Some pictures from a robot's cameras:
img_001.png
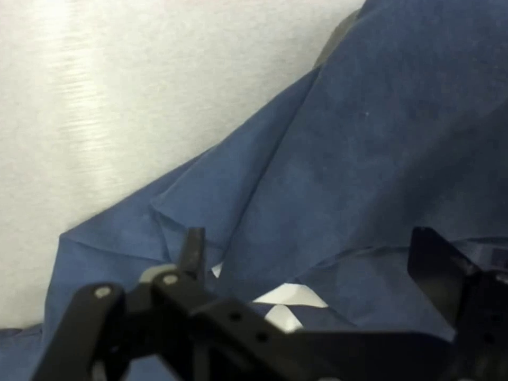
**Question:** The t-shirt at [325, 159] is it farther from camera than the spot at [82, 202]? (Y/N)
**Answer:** N

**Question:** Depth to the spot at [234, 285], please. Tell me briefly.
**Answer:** Looks like 20.6 cm.

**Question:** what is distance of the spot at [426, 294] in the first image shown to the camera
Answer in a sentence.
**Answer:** The camera is 15.0 cm from the spot at [426, 294] in the first image shown.

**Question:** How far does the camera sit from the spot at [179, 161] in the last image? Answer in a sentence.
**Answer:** The spot at [179, 161] in the last image sits about 22.7 cm away.

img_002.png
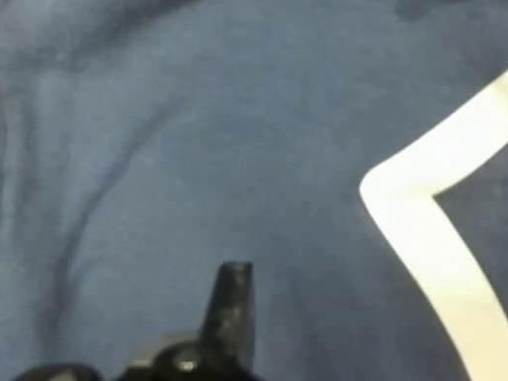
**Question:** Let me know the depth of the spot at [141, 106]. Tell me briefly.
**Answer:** It's roughly 18.9 cm from the lens.

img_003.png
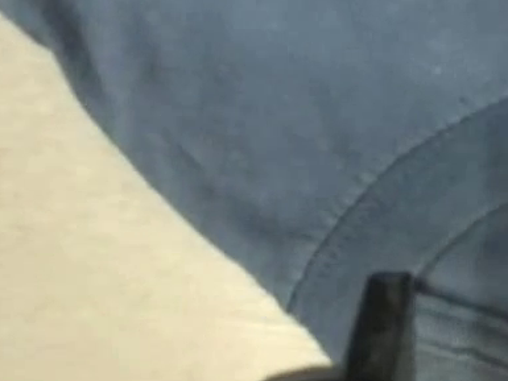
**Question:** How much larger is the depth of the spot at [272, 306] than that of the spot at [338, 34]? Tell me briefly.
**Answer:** By about 4.3 cm.

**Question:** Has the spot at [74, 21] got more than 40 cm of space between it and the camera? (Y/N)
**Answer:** N

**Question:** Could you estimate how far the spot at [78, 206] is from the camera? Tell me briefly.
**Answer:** I'd say 22.6 cm.

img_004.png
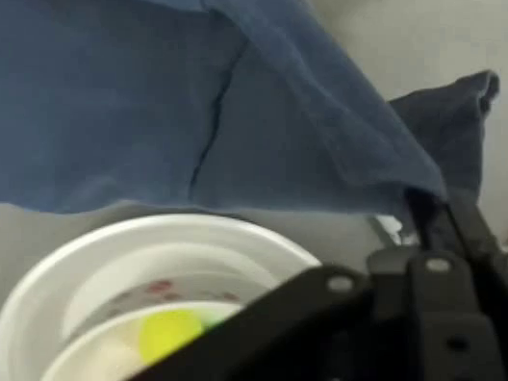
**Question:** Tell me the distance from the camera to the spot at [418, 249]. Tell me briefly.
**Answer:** About 13.7 cm.

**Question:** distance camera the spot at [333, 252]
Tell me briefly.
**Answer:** About 46.2 cm from the camera.

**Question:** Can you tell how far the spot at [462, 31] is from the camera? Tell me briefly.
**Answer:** Approximately 38.7 cm.

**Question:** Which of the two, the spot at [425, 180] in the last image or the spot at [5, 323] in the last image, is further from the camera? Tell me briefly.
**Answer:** The spot at [5, 323] in the last image, by depth.

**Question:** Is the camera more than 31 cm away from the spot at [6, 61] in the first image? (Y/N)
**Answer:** N

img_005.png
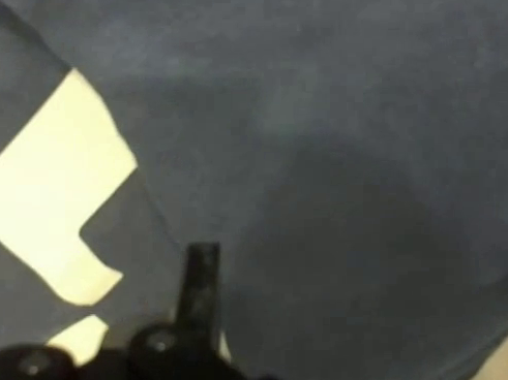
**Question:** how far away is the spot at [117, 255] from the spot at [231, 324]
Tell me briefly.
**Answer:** 3.4 cm

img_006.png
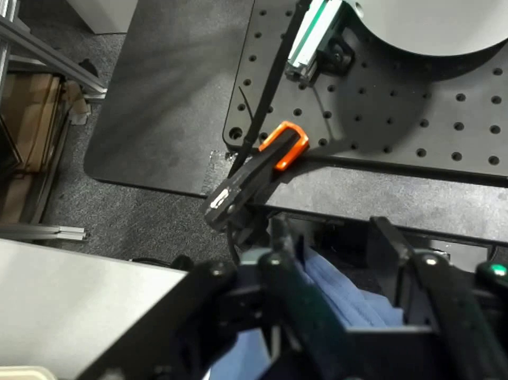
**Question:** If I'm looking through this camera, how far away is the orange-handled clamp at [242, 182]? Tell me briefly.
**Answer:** It's 30.5 cm away.

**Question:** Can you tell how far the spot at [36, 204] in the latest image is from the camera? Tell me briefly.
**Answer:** 132.8 cm or so.

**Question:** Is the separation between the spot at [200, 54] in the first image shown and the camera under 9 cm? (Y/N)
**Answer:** N

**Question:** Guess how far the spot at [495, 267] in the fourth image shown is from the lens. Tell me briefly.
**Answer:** Roughly 12.5 cm.

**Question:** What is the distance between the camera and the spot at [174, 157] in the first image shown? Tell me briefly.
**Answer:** Around 22.6 cm.

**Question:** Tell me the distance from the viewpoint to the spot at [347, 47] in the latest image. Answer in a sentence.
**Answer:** The camera is 34.2 cm from the spot at [347, 47] in the latest image.

